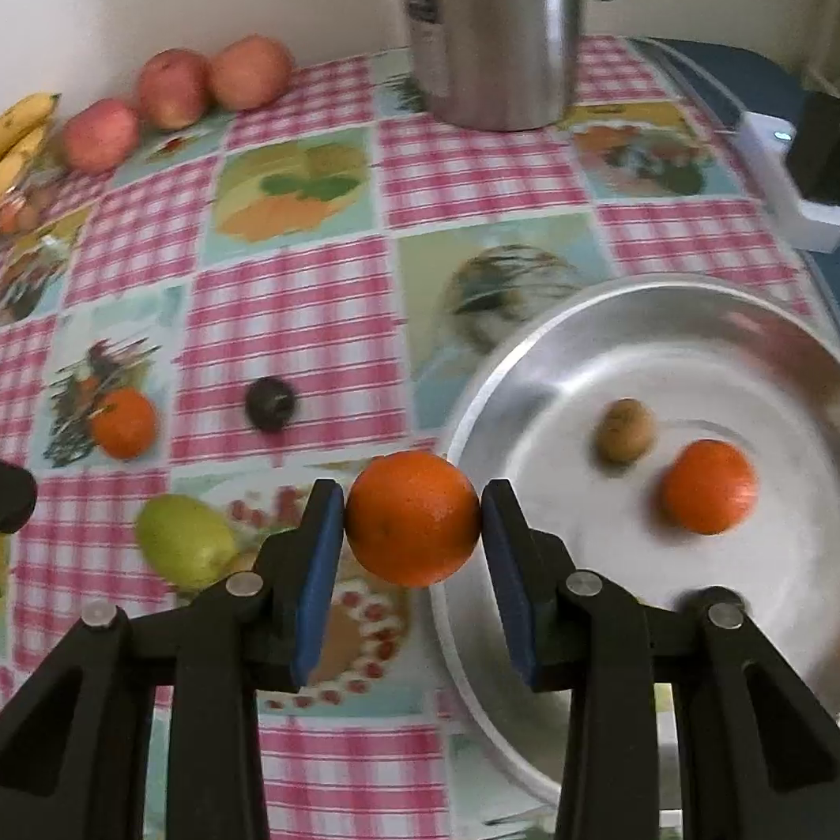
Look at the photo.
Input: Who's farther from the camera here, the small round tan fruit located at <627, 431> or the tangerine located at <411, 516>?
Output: small round tan fruit
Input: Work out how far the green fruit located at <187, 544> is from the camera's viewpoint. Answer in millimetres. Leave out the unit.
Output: 171
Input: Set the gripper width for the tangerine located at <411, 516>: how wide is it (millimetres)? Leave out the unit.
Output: 34
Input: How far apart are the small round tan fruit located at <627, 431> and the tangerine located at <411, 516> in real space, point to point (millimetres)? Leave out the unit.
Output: 113
